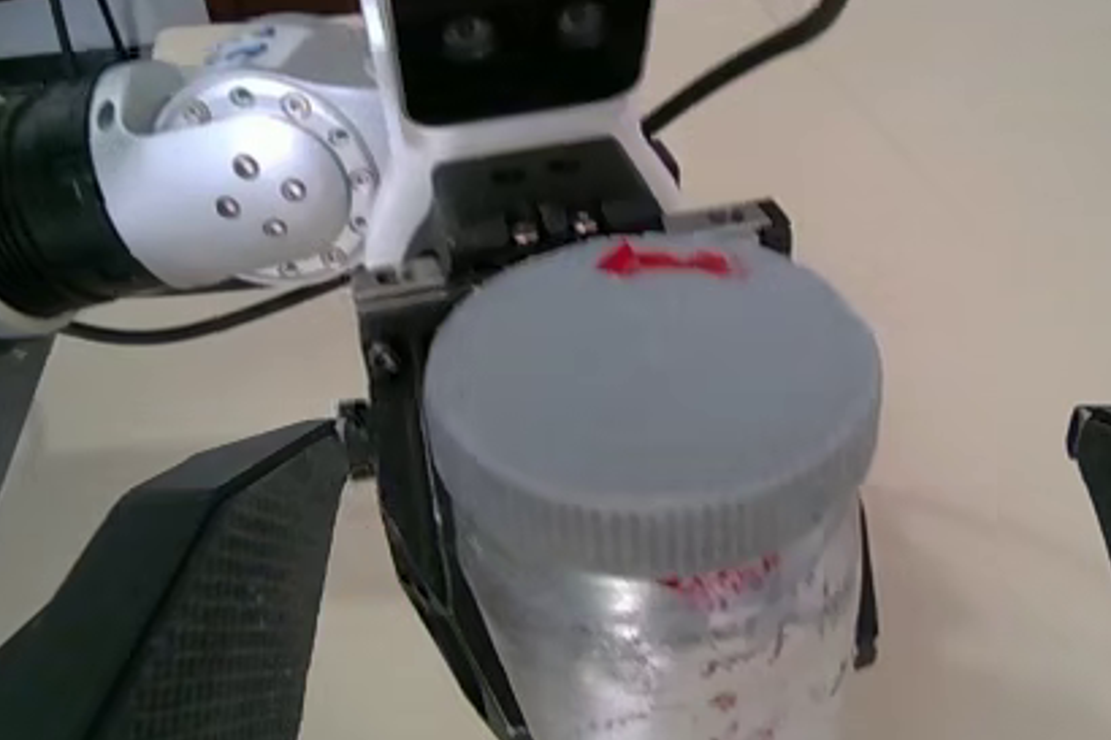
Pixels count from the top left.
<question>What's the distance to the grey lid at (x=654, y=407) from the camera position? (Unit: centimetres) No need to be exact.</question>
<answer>Approximately 11 centimetres.</answer>
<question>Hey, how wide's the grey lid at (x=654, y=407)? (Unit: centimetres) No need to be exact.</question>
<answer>Best guess: 5 centimetres.</answer>
